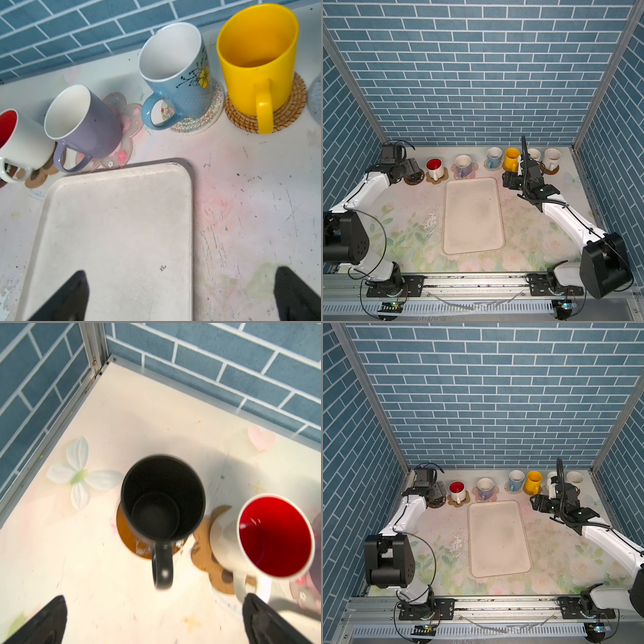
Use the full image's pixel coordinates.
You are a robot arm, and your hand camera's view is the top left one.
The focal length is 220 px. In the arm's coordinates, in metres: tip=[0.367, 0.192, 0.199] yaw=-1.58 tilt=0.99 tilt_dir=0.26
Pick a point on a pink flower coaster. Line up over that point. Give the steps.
Pink flower coaster: pixel (128, 124)
Where the gripper would land: (240, 276)
Offset right in the picture ≈ -0.163 m
Offset up in the picture ≈ 0.227 m
Picture right, in the arm's axes = (cos(yaw), sin(yaw)) = (cos(-1.58), sin(-1.58)) = (-0.009, -1.000)
Picture up, in the arm's axes = (-sin(yaw), cos(yaw)) = (1.000, -0.009)
Move = offset right × picture right + offset up × picture up = -0.163 × (-0.009, -1.000) + 0.227 × (1.000, -0.009) = (0.228, 0.161) m
Goal = tip + move = (0.367, 0.192) + (0.228, 0.161) = (0.595, 0.353) m
Length of the move = √(0.228² + 0.161²) = 0.279 m
Lined up before moving (within 0.02 m)? 0.279 ≥ 0.02, so no
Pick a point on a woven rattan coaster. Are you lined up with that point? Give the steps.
Woven rattan coaster: pixel (290, 111)
Where the gripper would land: (240, 276)
Offset right in the picture ≈ 0.091 m
Offset up in the picture ≈ 0.180 m
Picture right, in the arm's axes = (cos(yaw), sin(yaw)) = (cos(-1.58), sin(-1.58)) = (-0.009, -1.000)
Picture up, in the arm's axes = (-sin(yaw), cos(yaw)) = (1.000, -0.009)
Move = offset right × picture right + offset up × picture up = 0.091 × (-0.009, -1.000) + 0.180 × (1.000, -0.009) = (0.179, -0.093) m
Goal = tip + move = (0.367, 0.192) + (0.179, -0.093) = (0.546, 0.099) m
Length of the move = √(0.179² + (-0.093)²) = 0.202 m
Lined up (within 0.02 m)? 0.202 ≥ 0.02, so no
